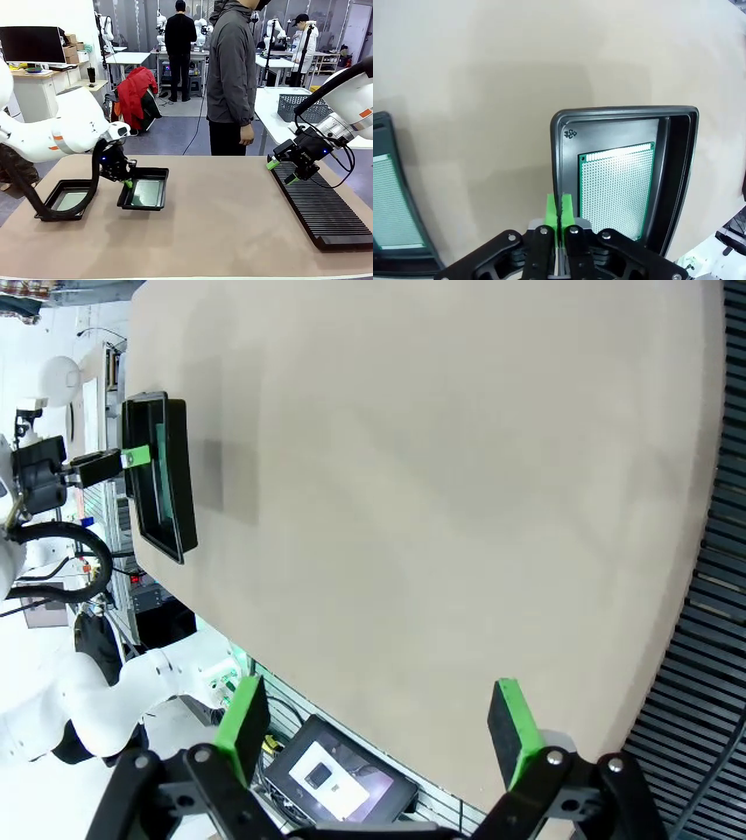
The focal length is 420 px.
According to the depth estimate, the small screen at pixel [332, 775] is 63.4 centimetres from the camera.
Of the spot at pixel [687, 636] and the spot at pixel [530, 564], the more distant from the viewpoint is the spot at pixel [530, 564].
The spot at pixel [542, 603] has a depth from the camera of 25.7 centimetres.
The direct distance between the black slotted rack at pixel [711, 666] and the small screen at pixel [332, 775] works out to 60.2 centimetres.
